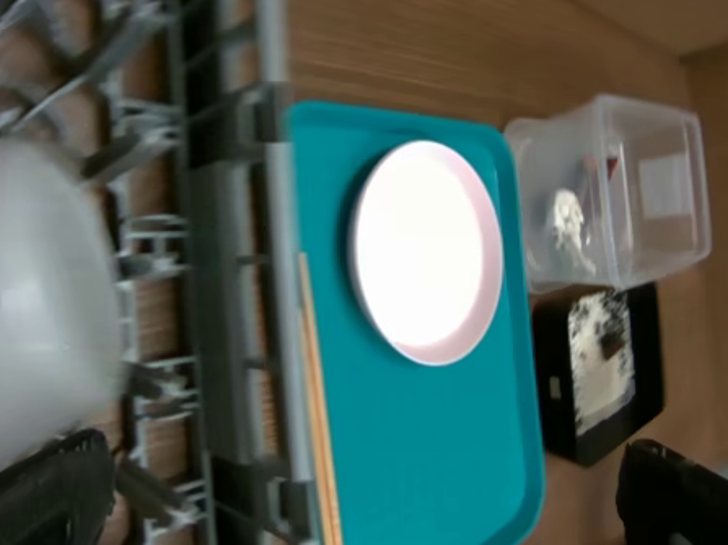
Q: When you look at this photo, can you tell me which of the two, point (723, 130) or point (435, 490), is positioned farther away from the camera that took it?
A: Point (723, 130)
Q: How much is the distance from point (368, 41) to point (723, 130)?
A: ~858 millimeters
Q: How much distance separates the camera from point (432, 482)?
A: ~459 millimeters
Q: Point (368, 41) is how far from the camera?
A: ~432 millimeters
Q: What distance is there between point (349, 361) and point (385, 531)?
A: ~142 millimeters
